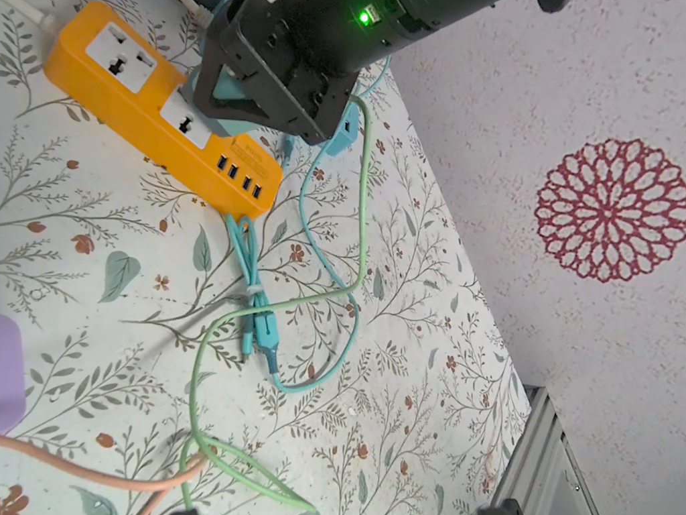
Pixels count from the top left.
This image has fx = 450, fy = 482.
The camera's distance to the surface at (496,110) is greater than its distance to the surface at (406,456) by 21.6 centimeters.
The camera's distance to the surface at (357,285) is greater than its distance to the surface at (237,270) by 8.1 centimeters.
The camera's distance to the surface at (337,197) is greater than its distance to the surface at (330,340) by 6.6 centimeters.
Along the camera's viewing axis, the surface at (254,187) is 33.1 centimeters out.
